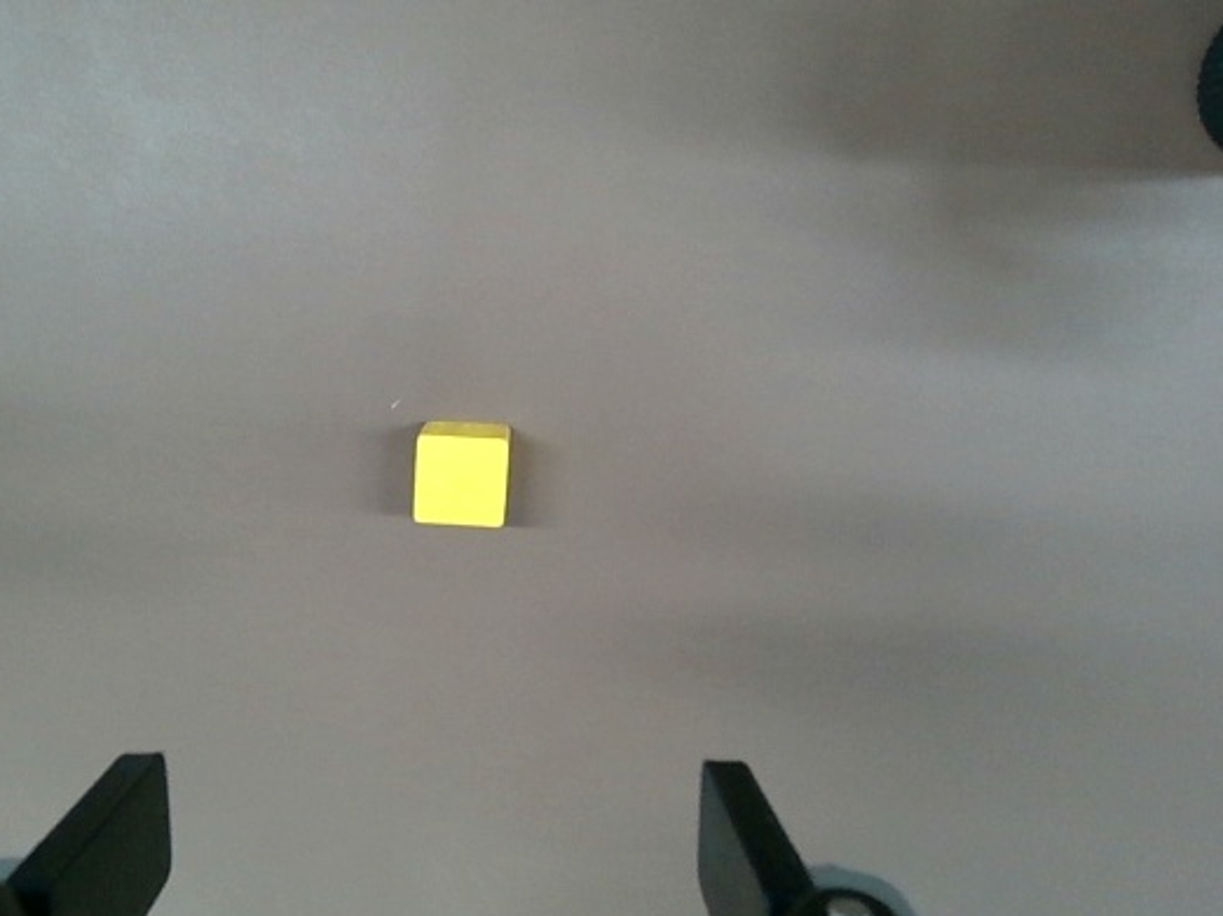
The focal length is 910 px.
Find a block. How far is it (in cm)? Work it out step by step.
Position in the image: (462, 474)
Endpoints: (459, 525), (464, 422)
Apparent span = sqrt((464 - 459)**2 + (525 - 422)**2) = 103 px
Real span ~ 5.7 cm
Depth = focal length * real span / apparent span = 910 * 5.7 / 103 = 50.4 cm
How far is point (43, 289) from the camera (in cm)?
52.6
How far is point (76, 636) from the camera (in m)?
0.57
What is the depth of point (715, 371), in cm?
51.9
